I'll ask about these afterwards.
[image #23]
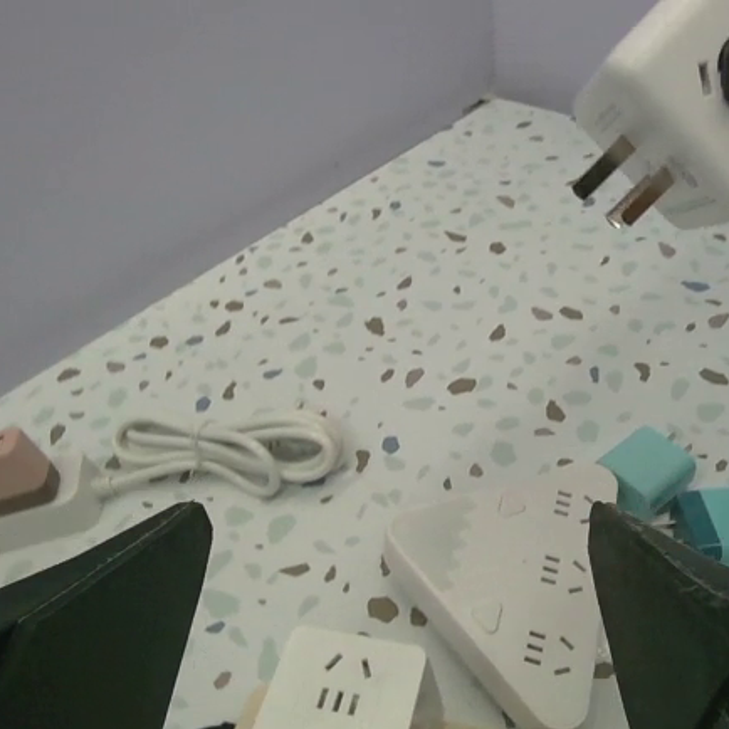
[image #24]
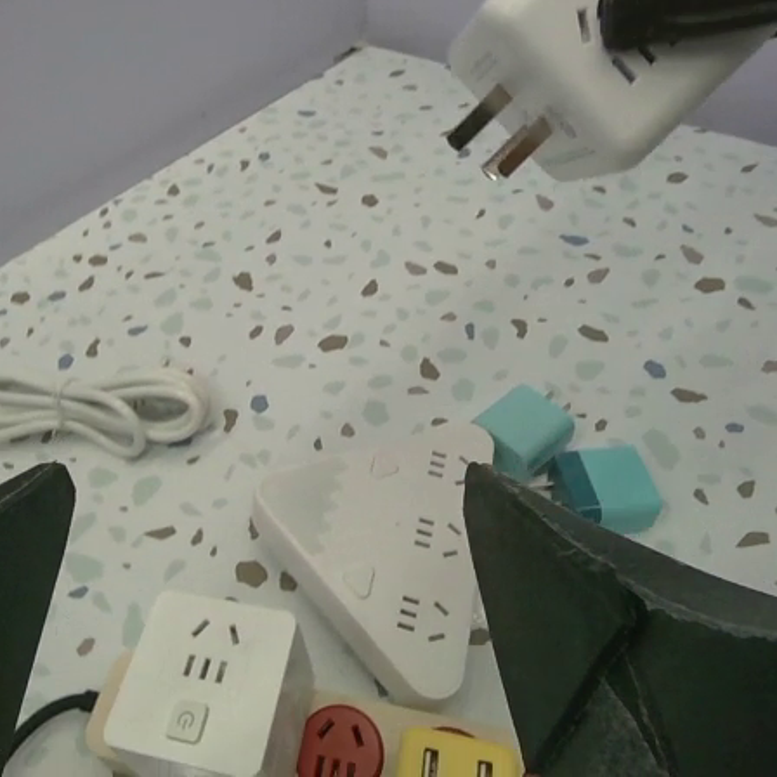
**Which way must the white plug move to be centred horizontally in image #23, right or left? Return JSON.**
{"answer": "left"}

